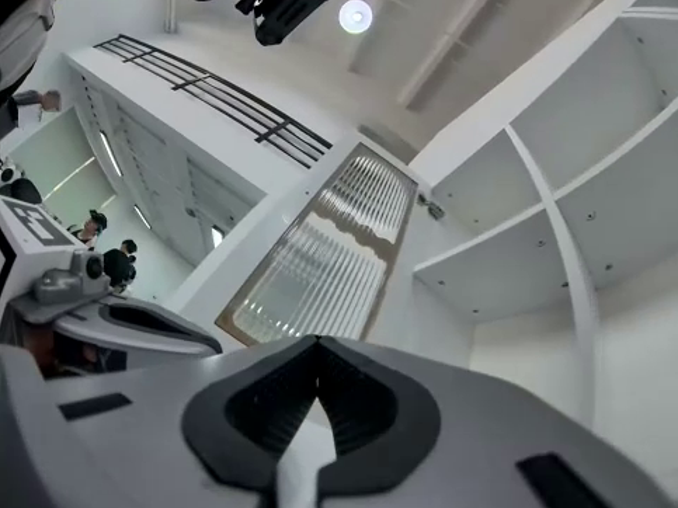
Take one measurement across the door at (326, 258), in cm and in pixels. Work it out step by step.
Physical size ≈ 21.0 cm
Edges: (286, 230), (383, 298)
Apparent size = √((383 − 286)² + (298 − 230)²) = 118 px
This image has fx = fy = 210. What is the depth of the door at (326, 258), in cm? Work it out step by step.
Distance = focal length × physical size ÷ apparent size = 210 × 21.0 ÷ 118 = 37.4 cm
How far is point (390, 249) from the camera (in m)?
0.423
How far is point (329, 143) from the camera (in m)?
2.679
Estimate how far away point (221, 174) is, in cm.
188.7
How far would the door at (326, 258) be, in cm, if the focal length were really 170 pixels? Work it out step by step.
Distance = focal length × physical size ÷ apparent size = 170 × 21.0 ÷ 118 = 30.3 cm
